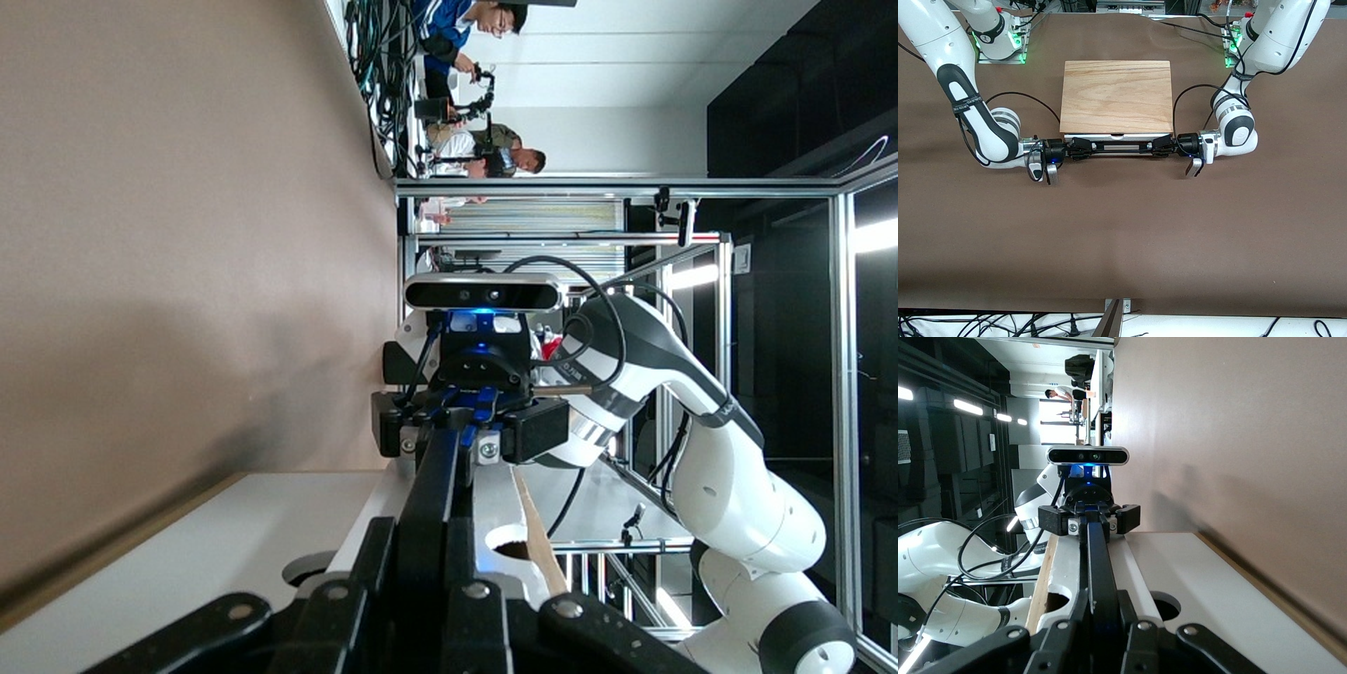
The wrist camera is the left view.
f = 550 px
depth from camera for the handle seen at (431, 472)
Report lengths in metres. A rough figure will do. It's about 0.18 m away.
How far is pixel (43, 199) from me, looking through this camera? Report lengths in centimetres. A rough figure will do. Somewhere near 22 cm.
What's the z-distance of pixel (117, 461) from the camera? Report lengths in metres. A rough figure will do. Roughly 0.27 m from the viewpoint.
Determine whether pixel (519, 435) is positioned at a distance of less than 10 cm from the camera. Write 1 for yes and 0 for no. 0
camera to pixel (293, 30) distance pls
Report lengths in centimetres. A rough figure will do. Approximately 56 cm.
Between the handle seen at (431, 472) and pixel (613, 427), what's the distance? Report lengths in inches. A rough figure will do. Approximately 17 in.
